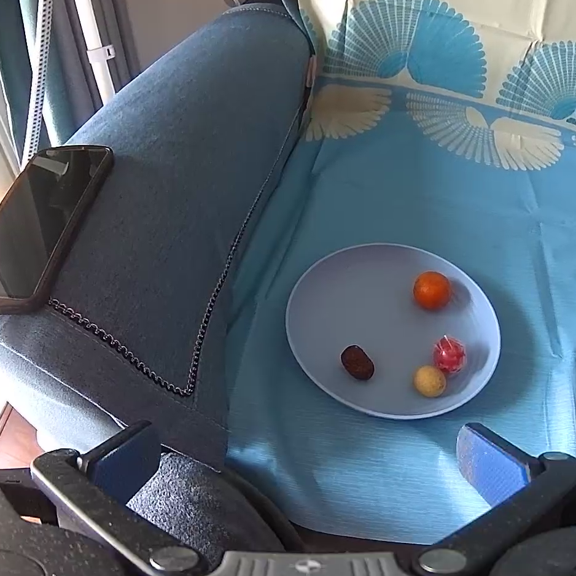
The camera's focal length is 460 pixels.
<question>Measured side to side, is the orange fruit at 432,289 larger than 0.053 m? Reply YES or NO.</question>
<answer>NO</answer>
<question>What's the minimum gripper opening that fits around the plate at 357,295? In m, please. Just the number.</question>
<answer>0.194</answer>
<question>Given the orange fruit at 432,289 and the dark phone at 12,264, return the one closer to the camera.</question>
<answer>dark phone</answer>
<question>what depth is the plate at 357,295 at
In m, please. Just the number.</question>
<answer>0.436</answer>
